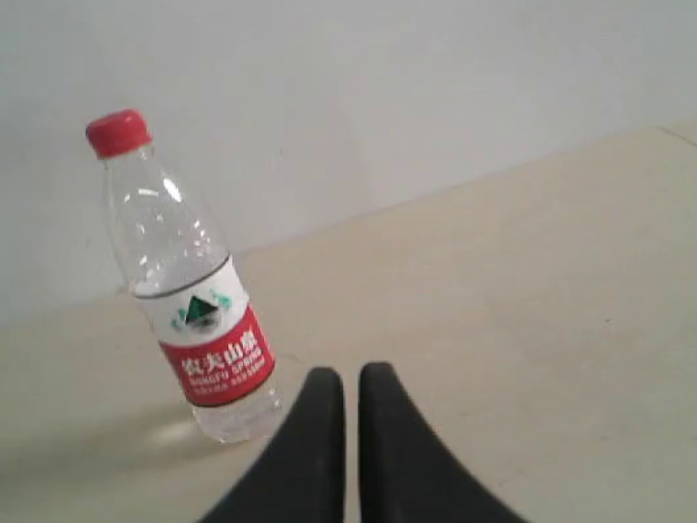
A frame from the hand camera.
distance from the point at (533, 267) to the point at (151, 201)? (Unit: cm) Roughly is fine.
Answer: 33 cm
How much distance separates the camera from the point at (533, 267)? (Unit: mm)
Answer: 554 mm
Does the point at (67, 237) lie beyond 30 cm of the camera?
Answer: yes
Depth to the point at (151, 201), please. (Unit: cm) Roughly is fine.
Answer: 38 cm
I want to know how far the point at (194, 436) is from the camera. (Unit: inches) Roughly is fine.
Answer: 18 in
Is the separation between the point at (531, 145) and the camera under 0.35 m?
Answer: no
